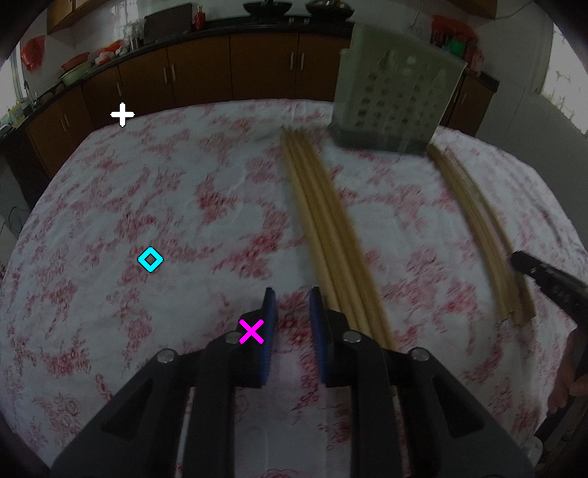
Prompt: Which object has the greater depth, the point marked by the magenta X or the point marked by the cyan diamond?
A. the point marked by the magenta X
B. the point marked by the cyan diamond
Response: B

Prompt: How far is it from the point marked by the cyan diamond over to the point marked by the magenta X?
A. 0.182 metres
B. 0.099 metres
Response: B

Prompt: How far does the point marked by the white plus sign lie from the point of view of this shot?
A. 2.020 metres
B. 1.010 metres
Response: B

